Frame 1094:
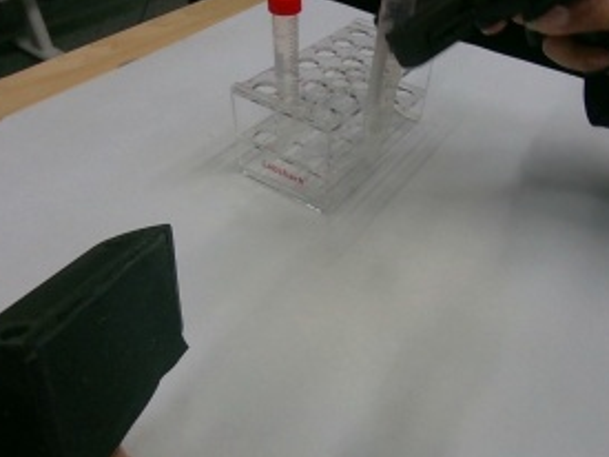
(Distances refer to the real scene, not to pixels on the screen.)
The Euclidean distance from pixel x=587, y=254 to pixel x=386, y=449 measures 20.1 centimetres.
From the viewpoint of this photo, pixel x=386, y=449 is 22.9 centimetres away.
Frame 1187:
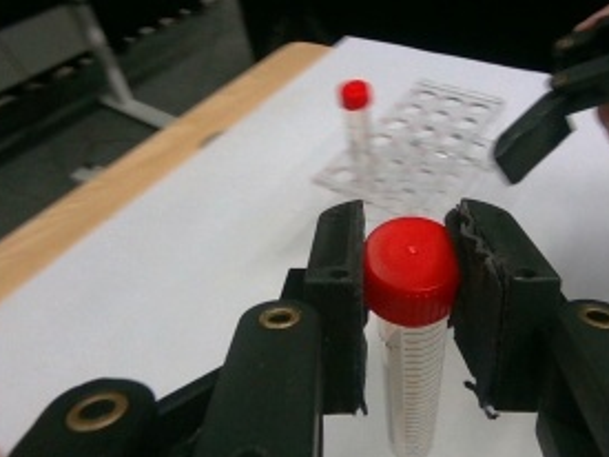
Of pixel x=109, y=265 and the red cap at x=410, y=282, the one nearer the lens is the red cap at x=410, y=282.
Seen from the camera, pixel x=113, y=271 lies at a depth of 41.0 centimetres.
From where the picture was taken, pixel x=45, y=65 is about 166.9 centimetres away.
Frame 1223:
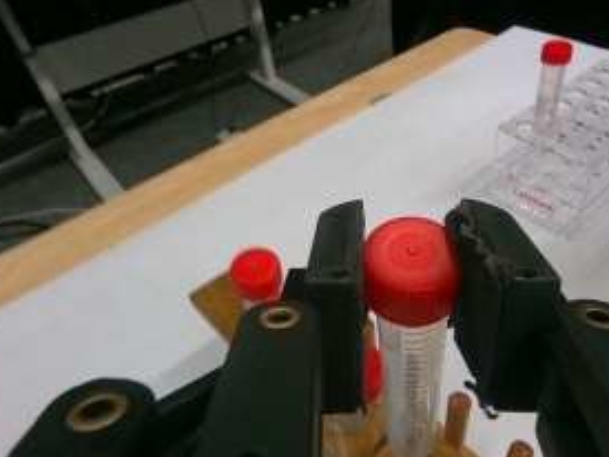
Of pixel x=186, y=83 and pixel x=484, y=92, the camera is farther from pixel x=186, y=83.
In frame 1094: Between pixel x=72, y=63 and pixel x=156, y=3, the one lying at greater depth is pixel x=156, y=3.
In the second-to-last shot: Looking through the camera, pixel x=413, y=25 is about 113.7 centimetres away.
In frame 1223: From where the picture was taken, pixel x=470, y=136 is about 47.4 centimetres away.
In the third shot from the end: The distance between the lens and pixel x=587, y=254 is 31.5 centimetres.
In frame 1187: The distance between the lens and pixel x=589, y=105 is 20.2 centimetres.
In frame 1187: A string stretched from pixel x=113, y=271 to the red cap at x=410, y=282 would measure 36.6 centimetres.
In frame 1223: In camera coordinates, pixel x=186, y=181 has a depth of 52.4 centimetres.
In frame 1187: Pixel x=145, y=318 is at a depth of 37.0 centimetres.
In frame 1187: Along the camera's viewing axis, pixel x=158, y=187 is 48.1 centimetres out.
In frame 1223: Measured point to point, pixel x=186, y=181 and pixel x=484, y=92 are 34.6 centimetres apart.
